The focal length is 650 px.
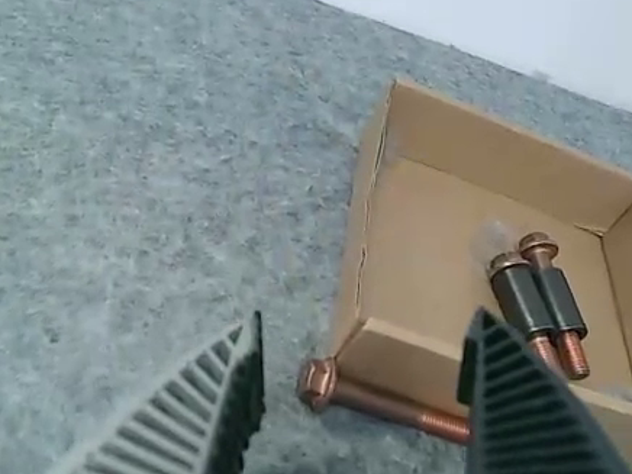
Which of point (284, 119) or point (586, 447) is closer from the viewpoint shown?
point (586, 447)

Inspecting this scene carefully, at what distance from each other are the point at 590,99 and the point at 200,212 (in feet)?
1.134

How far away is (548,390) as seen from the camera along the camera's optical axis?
106mm

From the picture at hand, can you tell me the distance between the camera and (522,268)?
302 millimetres

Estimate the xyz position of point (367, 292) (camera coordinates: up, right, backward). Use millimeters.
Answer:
(-24, 22, -280)

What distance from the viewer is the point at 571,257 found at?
1.137ft

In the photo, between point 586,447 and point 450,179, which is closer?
point 586,447

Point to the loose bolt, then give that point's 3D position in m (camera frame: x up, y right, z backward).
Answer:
(380, 399), at (-0.058, 0.023, -0.233)

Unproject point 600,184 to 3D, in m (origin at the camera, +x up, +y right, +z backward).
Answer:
(0.028, 0.151, -0.345)

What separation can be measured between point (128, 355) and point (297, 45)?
0.246 m

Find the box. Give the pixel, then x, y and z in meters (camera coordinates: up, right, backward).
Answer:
(431, 255), at (-0.009, 0.055, -0.310)

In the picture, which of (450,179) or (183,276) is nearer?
(183,276)

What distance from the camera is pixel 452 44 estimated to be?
1.550 feet

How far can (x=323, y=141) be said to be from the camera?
0.346m

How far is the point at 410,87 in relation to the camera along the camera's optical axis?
320 mm

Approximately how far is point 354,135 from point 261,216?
93mm

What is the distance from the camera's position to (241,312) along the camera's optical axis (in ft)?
0.828

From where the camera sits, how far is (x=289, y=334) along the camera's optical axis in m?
0.252

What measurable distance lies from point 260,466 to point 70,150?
0.157 meters
